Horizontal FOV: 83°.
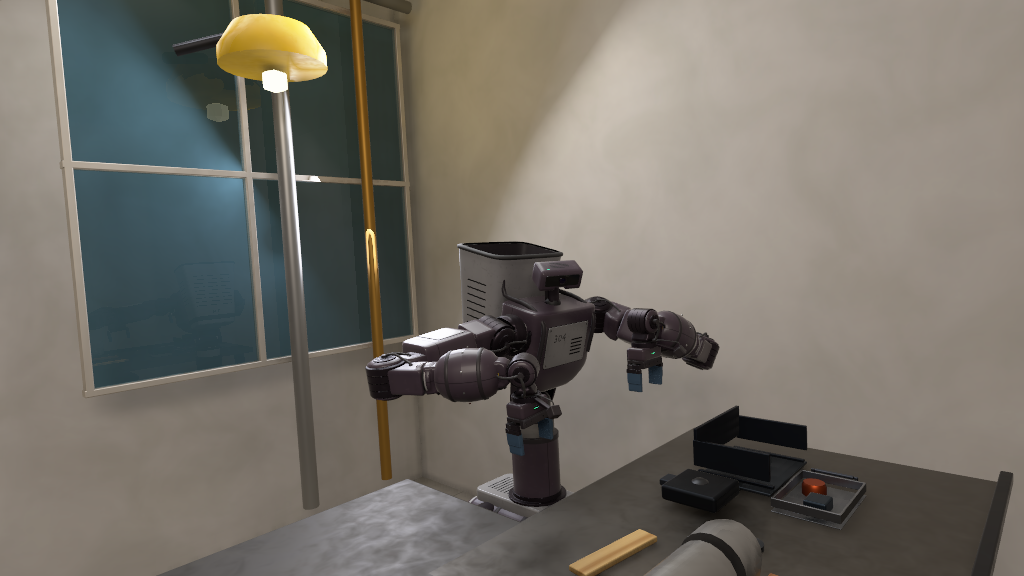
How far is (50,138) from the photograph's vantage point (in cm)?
240.0

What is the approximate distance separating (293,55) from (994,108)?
2.435 m

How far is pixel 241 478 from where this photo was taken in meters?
2.961

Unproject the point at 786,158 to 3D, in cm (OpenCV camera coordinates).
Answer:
(98.8, -46.6, 210.0)

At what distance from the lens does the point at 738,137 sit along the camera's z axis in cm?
221.2

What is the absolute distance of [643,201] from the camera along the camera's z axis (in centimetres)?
251.4

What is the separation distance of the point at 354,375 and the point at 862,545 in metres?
2.764

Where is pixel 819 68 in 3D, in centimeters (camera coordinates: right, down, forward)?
(105.5, -75.3, 200.3)

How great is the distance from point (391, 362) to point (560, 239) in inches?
62.34

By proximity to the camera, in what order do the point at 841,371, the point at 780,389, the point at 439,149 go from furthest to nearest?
the point at 439,149
the point at 780,389
the point at 841,371

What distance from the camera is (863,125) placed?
192.7 cm

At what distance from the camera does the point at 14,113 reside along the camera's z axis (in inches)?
91.27

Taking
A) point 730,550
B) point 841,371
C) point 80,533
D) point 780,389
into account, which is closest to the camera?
point 730,550

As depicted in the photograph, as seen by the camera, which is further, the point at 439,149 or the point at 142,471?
the point at 439,149

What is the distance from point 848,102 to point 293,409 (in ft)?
9.514

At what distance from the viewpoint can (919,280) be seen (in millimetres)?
1855

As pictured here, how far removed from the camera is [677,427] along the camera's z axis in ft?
8.164

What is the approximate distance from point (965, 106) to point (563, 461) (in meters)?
2.158

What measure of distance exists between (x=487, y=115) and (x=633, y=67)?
35.52 inches

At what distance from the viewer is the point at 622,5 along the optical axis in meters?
2.507

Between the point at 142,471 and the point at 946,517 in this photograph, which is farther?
the point at 142,471

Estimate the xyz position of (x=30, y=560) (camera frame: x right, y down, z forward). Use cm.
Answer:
(-194.7, 110.2, 236.1)

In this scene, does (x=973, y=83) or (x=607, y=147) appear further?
(x=607, y=147)
